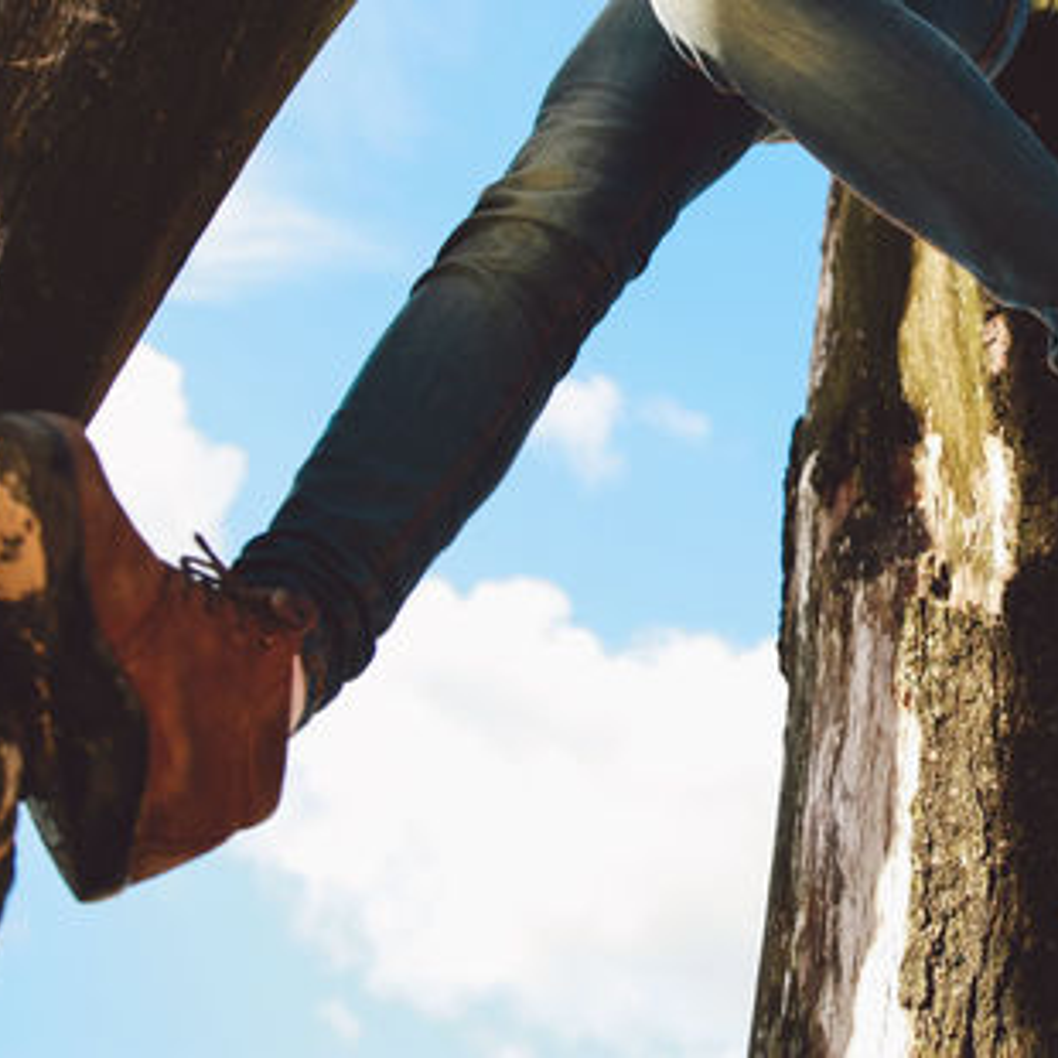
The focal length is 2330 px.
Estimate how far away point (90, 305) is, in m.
1.389
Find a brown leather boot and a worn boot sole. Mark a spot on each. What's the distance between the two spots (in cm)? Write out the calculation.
Brown leather boot: pixel (124, 660), depth ≈ 128.3 cm
Worn boot sole: pixel (52, 643), depth ≈ 126.3 cm
Gap in the image plane ≈ 3.5 cm
Depth gap = 128.3 − 126.3 = 2.0 cm
Distance = √(gap in the image plane² + depth gap²) = √(3.5² + 2.0²) = 4.0 cm
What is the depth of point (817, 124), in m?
1.532
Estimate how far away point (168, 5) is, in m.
1.438
